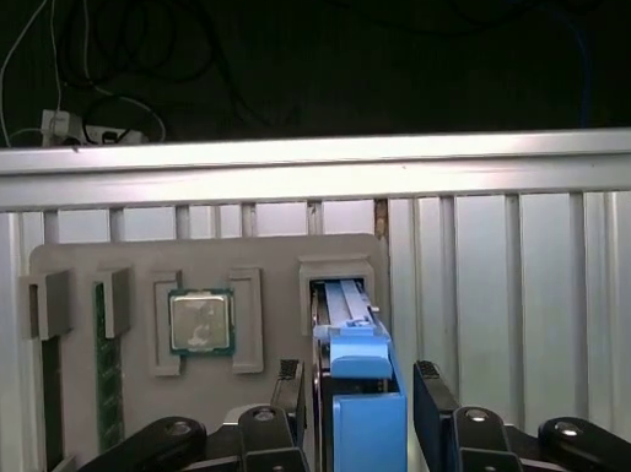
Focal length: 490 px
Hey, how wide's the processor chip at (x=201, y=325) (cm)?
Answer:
3.4 centimetres
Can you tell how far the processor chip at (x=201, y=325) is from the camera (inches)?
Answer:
10.7 inches
